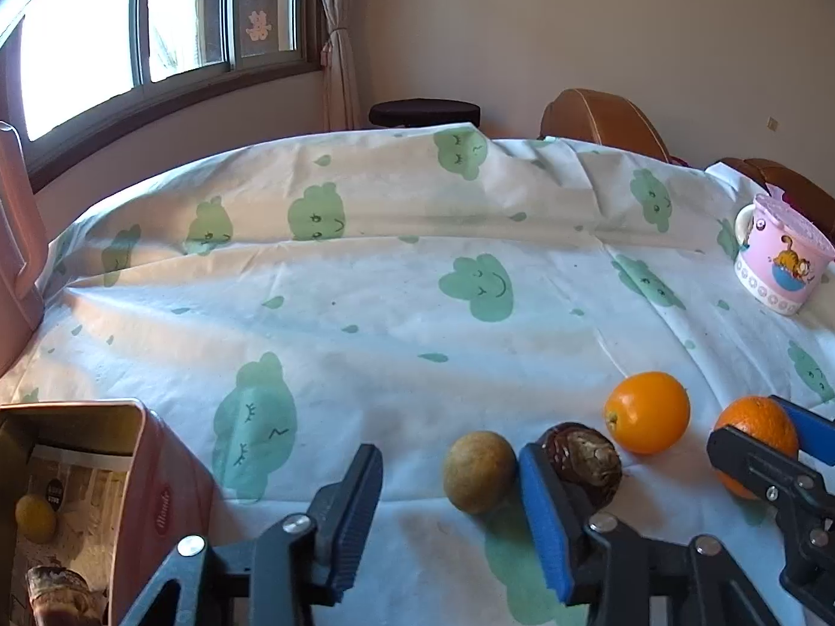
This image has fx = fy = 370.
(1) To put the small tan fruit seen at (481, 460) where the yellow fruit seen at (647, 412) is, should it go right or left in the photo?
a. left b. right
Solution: b
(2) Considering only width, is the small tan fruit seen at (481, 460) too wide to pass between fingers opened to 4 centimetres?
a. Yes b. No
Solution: b
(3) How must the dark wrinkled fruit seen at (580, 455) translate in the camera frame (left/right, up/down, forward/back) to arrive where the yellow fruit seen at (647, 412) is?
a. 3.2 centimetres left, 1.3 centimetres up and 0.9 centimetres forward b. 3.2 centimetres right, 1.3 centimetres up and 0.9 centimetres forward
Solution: b
